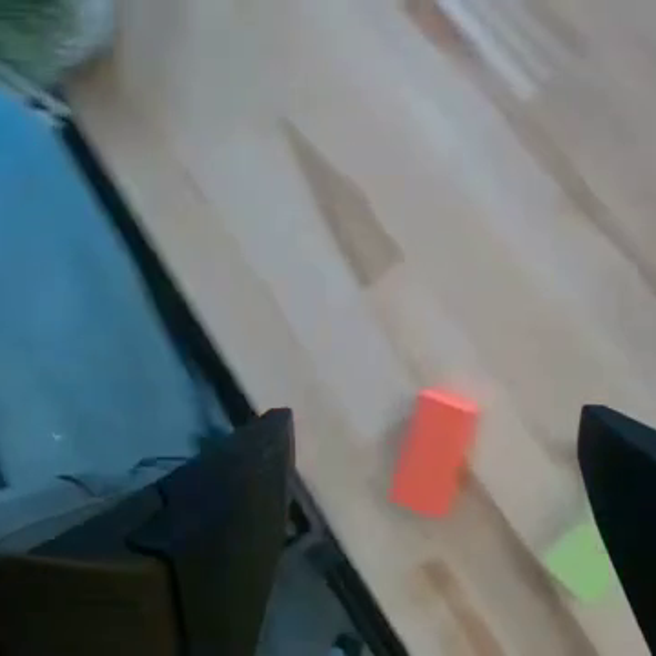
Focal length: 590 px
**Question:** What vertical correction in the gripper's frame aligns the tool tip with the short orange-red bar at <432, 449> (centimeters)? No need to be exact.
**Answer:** Down 11 cm.

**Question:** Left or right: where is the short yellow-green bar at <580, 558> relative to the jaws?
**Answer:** Right.

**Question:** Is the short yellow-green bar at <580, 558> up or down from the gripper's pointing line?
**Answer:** Down.

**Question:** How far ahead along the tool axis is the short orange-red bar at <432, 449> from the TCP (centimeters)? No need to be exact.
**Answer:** 17 cm.

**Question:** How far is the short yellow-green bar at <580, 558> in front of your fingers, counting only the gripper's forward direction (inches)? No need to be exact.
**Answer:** 5 in.

